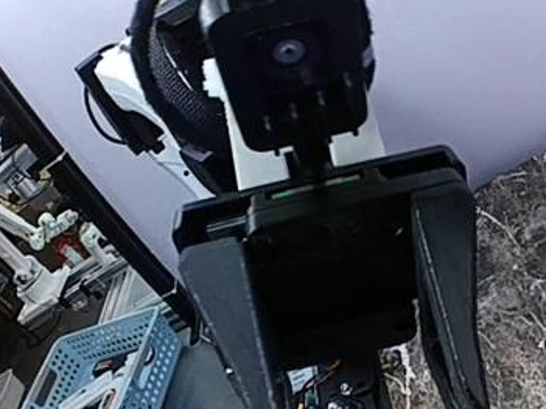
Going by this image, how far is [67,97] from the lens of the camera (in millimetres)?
712

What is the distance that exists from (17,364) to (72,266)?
2.10 m

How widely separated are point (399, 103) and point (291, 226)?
61.0 centimetres

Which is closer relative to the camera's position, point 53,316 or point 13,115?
point 13,115

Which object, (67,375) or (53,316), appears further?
(53,316)

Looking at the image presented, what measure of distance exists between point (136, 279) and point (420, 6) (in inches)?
32.50

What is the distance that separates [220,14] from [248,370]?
87 millimetres

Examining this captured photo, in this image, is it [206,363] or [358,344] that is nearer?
[358,344]

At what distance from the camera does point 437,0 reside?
0.66 m

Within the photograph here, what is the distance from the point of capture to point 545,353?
470 millimetres

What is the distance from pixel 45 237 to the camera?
49.72 inches

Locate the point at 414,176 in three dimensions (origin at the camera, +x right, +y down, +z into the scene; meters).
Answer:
(0.046, -0.009, 0.169)

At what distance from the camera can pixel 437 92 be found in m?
0.72

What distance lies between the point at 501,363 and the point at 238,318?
44.8 cm

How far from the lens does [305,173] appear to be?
18.6cm

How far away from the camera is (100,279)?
126.4 centimetres

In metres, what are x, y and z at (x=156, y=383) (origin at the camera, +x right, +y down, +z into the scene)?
(-0.181, 0.269, 0.768)

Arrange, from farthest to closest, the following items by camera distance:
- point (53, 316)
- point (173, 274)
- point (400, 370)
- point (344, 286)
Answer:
point (53, 316) > point (173, 274) > point (400, 370) > point (344, 286)

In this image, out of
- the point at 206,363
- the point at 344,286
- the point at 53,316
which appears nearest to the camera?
the point at 344,286

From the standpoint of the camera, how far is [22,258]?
1279 mm

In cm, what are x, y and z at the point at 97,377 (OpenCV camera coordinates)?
(-32.7, 31.0, 90.7)

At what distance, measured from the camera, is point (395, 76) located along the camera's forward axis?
713mm

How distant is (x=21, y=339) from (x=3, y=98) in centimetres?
298.3
